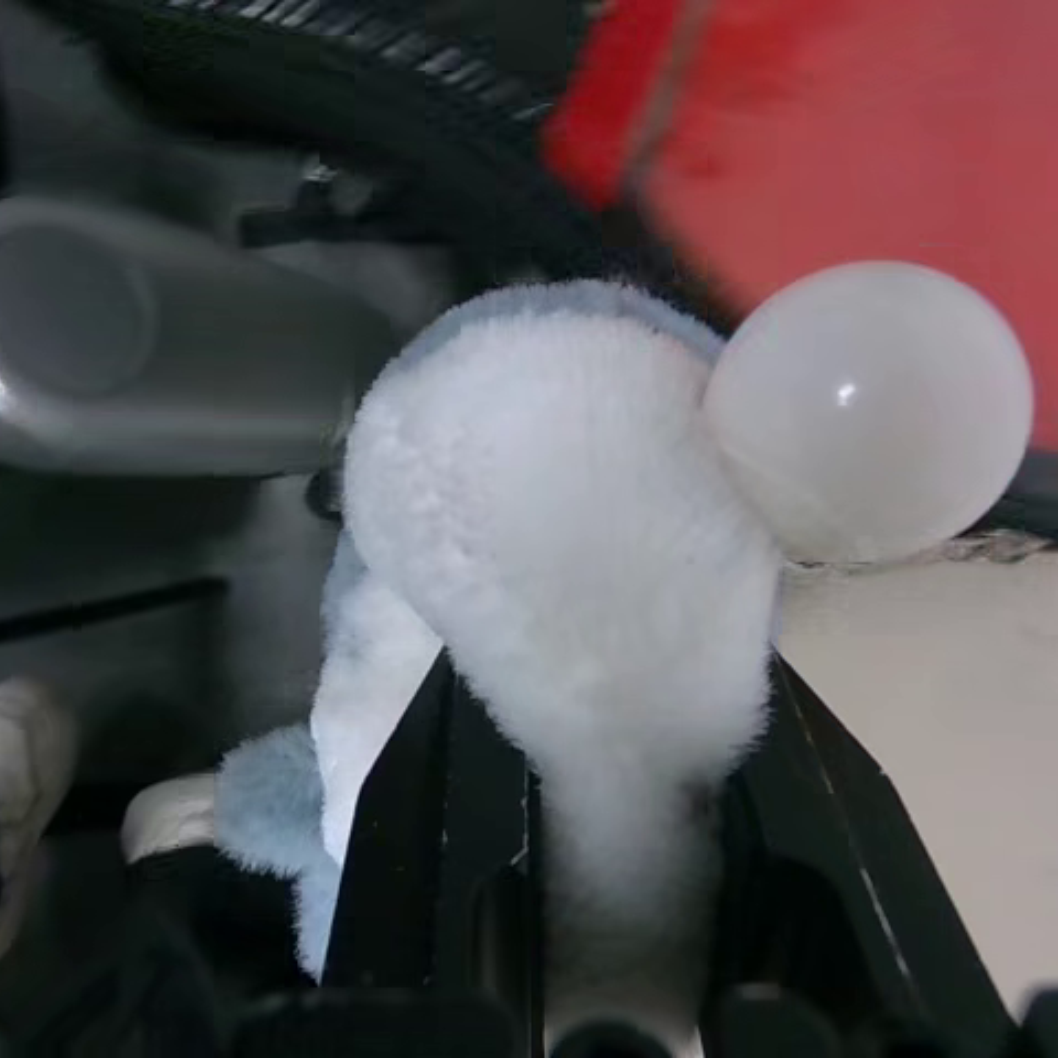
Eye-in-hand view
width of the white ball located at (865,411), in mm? About 23 millimetres.
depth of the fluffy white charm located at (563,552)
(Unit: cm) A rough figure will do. About 7 centimetres.
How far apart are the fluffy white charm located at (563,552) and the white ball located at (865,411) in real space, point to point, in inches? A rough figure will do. About 1 inch.
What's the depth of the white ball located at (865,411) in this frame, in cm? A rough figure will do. About 6 centimetres.
